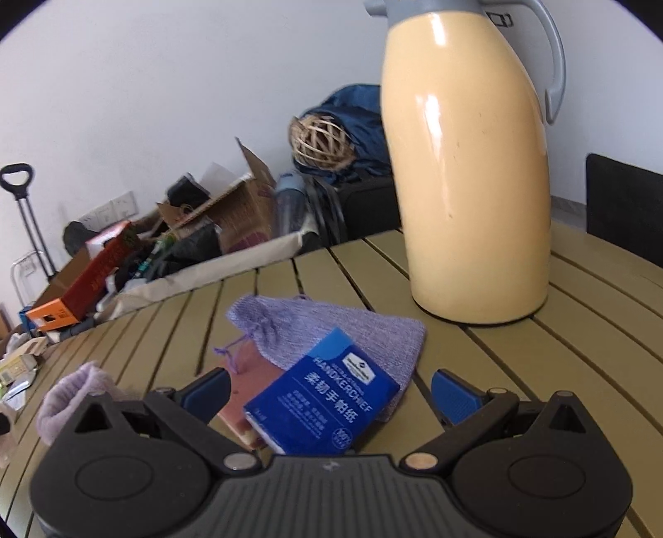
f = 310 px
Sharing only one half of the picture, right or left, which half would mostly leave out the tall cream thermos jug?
left
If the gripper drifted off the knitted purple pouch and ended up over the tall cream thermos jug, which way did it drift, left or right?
right
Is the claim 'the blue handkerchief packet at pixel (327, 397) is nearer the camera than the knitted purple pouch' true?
yes
